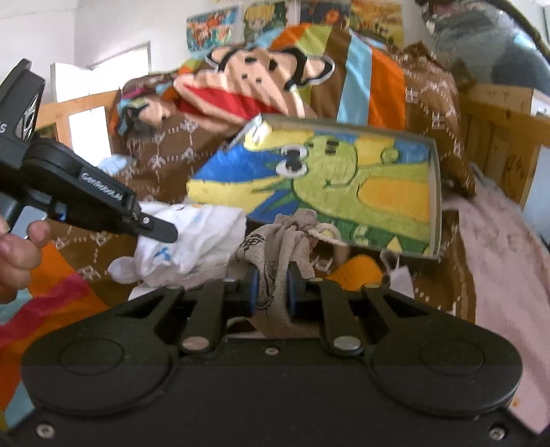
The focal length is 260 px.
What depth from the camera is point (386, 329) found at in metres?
0.061

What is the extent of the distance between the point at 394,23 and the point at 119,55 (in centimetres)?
198.2

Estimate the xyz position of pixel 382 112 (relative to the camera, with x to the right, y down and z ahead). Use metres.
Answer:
(0.239, -0.217, 0.498)

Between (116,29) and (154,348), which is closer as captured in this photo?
(154,348)

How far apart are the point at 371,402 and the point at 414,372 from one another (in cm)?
1.3

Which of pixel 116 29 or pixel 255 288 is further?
pixel 116 29

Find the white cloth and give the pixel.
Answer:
[193, 237]

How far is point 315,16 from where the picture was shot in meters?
1.030

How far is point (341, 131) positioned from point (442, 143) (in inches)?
8.91

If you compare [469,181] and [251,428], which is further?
[469,181]

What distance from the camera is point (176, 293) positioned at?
3.27 inches

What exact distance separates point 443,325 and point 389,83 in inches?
23.07

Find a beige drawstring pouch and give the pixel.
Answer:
[275, 248]

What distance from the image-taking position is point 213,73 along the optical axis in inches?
22.55

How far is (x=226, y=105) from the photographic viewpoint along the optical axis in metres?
0.570

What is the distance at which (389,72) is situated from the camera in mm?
495

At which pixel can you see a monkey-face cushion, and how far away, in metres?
(261,82), 0.559 metres

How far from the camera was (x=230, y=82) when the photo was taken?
573 mm

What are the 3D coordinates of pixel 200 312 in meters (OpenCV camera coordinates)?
(-0.021, 0.030, 0.072)

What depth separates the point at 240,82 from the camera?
1.862ft

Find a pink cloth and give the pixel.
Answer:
(498, 258)
